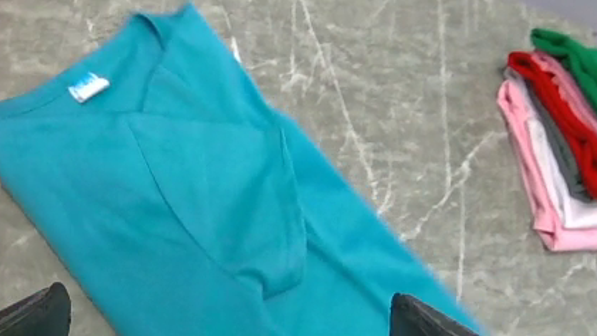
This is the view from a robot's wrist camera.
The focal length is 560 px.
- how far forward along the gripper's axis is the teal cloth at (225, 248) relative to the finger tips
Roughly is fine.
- Approx. 185 millimeters.
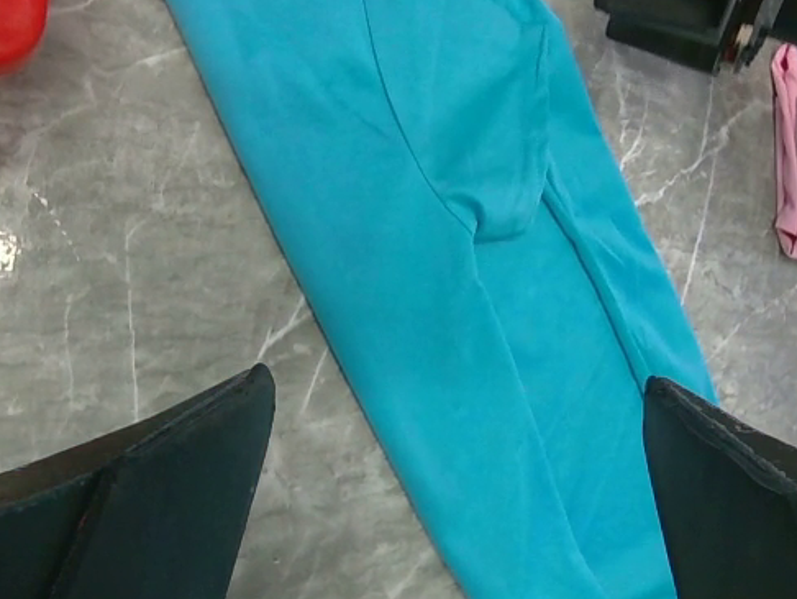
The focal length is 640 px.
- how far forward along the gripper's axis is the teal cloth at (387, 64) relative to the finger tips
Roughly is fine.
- Approx. 232 millimeters.
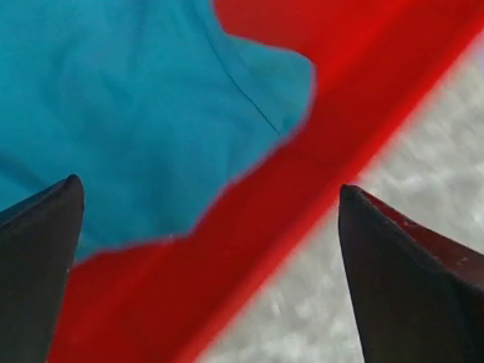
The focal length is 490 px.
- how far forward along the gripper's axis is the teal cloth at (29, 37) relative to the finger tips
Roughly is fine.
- Approx. 92 millimeters.
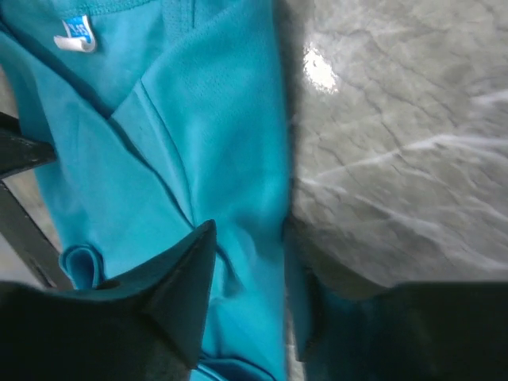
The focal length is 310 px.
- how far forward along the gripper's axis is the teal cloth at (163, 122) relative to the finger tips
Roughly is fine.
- Approx. 43 millimeters.
